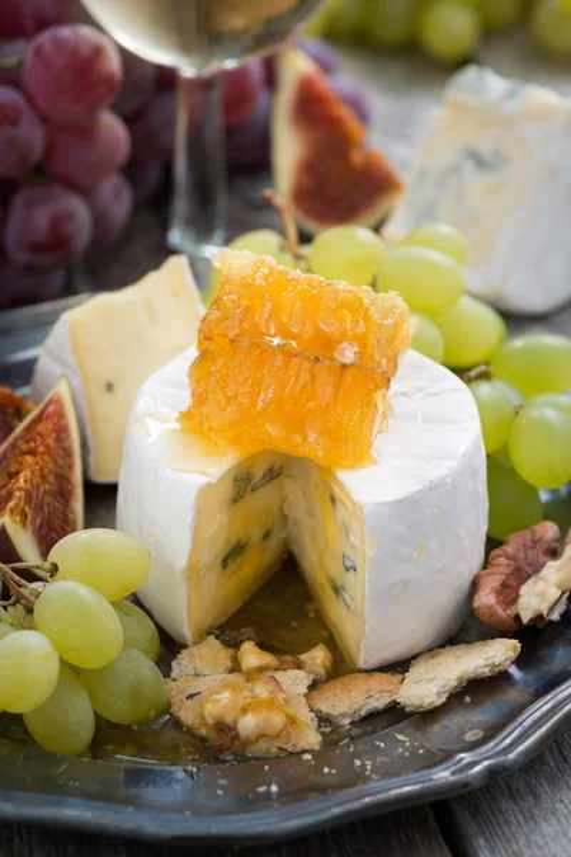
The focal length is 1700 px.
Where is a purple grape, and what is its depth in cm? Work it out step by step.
Pixel: (72, 73)
Edge pixels: (40, 112), (103, 33)
Apparent size = √((103 - 40)² + (112 - 33)²) = 101 px
True size ≈ 2.9 cm
Depth = focal length · true size / apparent size = 1700 · 2.9 / 101 = 48.8 cm
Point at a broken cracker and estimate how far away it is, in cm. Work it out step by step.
Pixel: (453, 672)
Edge pixels: (397, 697), (518, 643)
Apparent size = √((518 - 397)² + (697 - 643)²) = 133 px
True size ≈ 2.8 cm
Depth = focal length · true size / apparent size = 1700 · 2.8 / 133 = 35.8 cm
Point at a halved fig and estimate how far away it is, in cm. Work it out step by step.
Pixel: (324, 153)
Edge pixels: (280, 57), (361, 224)
Apparent size = √((361 - 280)² + (224 - 57)²) = 186 px
True size ≈ 6.3 cm
Depth = focal length · true size / apparent size = 1700 · 6.3 / 186 = 57.6 cm
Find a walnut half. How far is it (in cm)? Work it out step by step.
Pixel: (523, 579)
Edge pixels: (487, 624), (560, 533)
Apparent size = √((560 - 487)² + (624 - 533)²) = 117 px
True size ≈ 2.6 cm
Depth = focal length · true size / apparent size = 1700 · 2.6 / 117 = 37.8 cm
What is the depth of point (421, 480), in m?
0.37
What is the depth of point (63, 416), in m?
0.43
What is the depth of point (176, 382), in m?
0.40
